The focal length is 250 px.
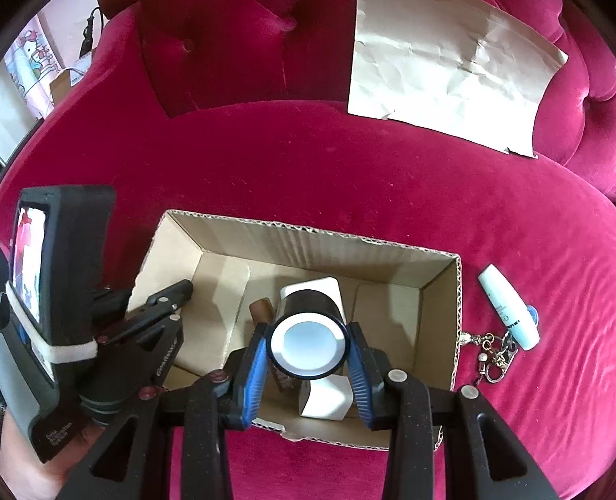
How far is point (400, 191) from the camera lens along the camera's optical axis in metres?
0.230

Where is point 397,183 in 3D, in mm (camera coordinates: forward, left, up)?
(235, -91, 69)

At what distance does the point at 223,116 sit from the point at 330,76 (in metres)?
0.175

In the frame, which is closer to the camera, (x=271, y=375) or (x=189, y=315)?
(x=271, y=375)

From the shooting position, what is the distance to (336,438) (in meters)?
0.099

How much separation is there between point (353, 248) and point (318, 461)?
0.534 feet

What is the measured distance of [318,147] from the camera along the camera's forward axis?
268 mm

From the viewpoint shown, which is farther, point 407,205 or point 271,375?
point 407,205

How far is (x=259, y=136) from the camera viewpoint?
0.954ft

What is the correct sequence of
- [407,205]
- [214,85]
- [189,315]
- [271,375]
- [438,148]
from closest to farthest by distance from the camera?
[271,375] → [189,315] → [407,205] → [438,148] → [214,85]

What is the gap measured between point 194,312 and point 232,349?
4.9 centimetres

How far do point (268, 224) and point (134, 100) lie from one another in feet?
1.438

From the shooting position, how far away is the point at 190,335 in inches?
7.30

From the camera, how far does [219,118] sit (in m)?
0.331

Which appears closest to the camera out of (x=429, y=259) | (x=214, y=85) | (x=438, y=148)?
(x=429, y=259)

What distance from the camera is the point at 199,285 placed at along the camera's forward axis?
0.671 ft

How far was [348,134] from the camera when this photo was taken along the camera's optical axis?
274 mm

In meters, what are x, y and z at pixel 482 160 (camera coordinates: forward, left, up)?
(0.243, -0.221, 0.119)

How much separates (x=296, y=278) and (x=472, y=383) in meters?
0.177

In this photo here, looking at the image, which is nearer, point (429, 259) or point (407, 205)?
point (429, 259)

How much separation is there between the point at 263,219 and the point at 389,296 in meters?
0.134

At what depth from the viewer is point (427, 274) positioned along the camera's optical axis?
0.155 meters

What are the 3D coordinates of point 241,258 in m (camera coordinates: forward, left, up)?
(0.211, 0.059, -0.007)
